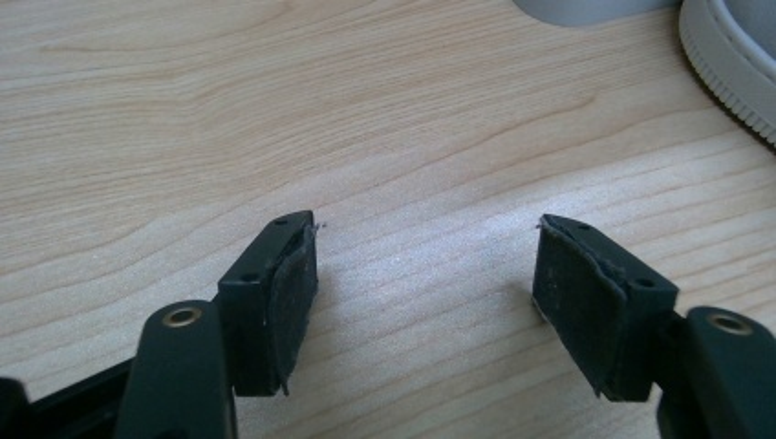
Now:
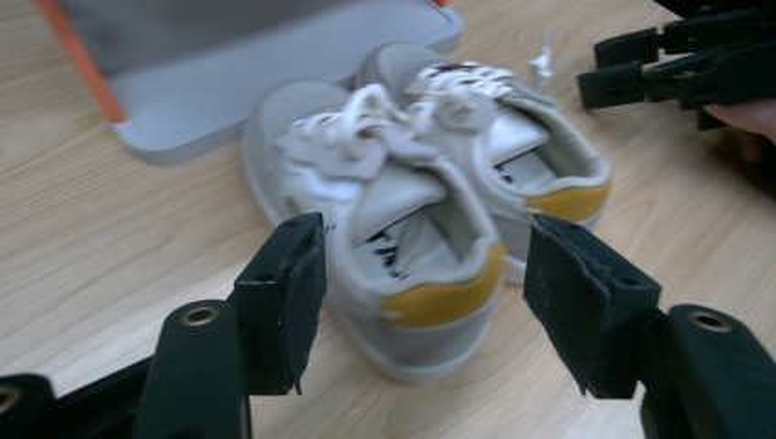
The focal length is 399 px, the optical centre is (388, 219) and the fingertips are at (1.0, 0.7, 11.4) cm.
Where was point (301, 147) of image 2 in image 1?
out of view
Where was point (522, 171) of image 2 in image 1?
out of view
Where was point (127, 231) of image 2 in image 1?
[535, 83]
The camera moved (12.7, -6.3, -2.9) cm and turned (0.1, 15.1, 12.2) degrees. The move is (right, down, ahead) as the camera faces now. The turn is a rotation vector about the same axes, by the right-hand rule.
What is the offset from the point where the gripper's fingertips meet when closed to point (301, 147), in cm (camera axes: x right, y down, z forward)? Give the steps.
In image 1: out of view, so can't triangulate
Depth ≈ 15.6 cm
Right of the camera = (x - centre x) × depth / focal length = (301 - 388) × 15.6 / 399 = -3.4 cm
Down from the camera = (y - centre y) × depth / focal length = (147 - 219) × 15.6 / 399 = -2.8 cm
From the fingertips = (right, down, depth) - fingertips = (-3.4, -2.8, 15.6) - (1.0, 0.7, 11.4) = (-4.4, -3.5, 4.2) cm
Is that point where the fingertips would close? no
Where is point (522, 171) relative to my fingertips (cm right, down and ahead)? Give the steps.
In image 1: out of view, so can't triangulate
Depth ≈ 18.6 cm
Right of the camera = (x - centre x) × depth / focal length = (522 - 388) × 18.6 / 399 = 6.2 cm
Down from the camera = (y - centre y) × depth / focal length = (171 - 219) × 18.6 / 399 = -2.2 cm
From the fingertips = (right, down, depth) - fingertips = (6.2, -2.2, 18.6) - (1.0, 0.7, 11.4) = (5.2, -2.9, 7.2) cm
Is that point where the fingertips would close? no
